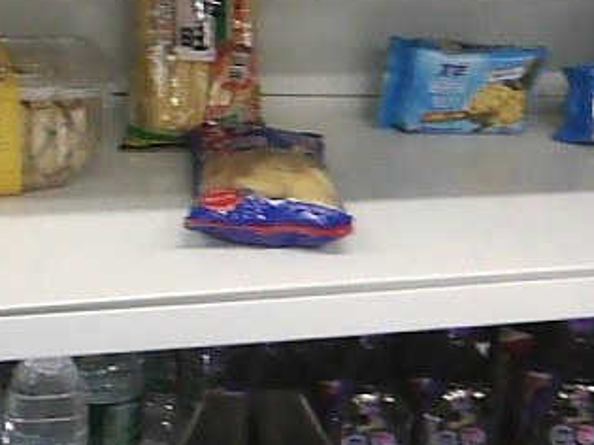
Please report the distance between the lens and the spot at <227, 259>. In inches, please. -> 24.6in
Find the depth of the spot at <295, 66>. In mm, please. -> 928mm
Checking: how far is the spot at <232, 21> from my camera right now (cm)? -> 80.6cm
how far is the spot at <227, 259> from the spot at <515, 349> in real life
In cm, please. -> 33.6cm
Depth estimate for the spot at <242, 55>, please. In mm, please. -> 815mm
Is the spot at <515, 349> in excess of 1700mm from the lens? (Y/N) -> N
